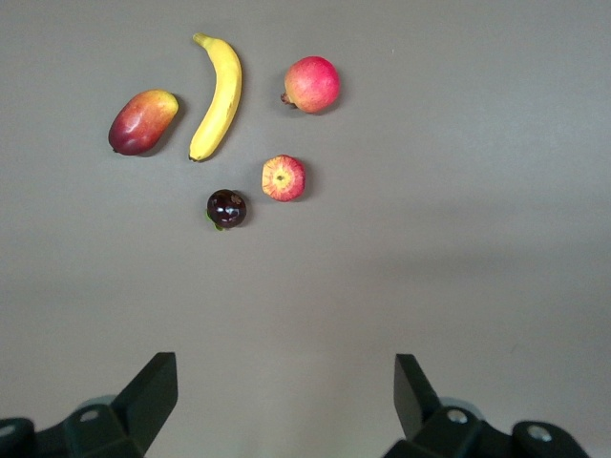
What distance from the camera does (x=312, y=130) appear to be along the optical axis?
1.918 feet

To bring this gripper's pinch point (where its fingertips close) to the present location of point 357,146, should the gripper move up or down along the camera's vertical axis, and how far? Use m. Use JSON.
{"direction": "up", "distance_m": 0.199}

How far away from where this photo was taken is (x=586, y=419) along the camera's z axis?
0.642 meters

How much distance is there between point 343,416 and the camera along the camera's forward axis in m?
0.659

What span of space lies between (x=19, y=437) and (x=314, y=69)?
0.503 metres

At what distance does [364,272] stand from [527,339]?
0.302 m

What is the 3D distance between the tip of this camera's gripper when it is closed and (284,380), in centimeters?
52.8

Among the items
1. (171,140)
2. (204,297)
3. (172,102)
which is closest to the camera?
(172,102)

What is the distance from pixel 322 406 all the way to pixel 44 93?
702 mm

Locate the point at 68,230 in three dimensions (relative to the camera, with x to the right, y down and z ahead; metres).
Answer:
(-0.409, -0.005, 0.624)

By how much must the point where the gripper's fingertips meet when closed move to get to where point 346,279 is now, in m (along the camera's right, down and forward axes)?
(0.073, 0.015, 0.455)

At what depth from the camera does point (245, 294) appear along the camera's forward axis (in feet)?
2.068

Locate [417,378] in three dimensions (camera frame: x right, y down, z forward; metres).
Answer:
(0.038, 0.051, 0.128)

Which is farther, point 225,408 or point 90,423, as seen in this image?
point 225,408

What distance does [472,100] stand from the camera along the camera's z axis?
56.7 centimetres

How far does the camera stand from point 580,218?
1.929 feet

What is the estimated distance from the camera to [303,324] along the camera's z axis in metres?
0.634

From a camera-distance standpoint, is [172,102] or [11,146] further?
[11,146]

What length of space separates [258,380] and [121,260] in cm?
31.6

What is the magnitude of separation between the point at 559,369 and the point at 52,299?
0.889 meters

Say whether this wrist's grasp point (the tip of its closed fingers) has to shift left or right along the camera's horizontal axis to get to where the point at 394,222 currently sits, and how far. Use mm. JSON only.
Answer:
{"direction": "right", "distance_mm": 150}

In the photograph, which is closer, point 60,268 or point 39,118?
point 39,118

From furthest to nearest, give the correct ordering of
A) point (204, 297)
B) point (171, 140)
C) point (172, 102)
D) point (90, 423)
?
point (204, 297) > point (171, 140) > point (172, 102) > point (90, 423)

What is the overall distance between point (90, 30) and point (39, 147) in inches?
8.10

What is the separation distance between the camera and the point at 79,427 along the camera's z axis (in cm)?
9.9

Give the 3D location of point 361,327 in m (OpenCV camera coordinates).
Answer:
(0.090, 0.162, 0.631)

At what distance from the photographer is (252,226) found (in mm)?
612
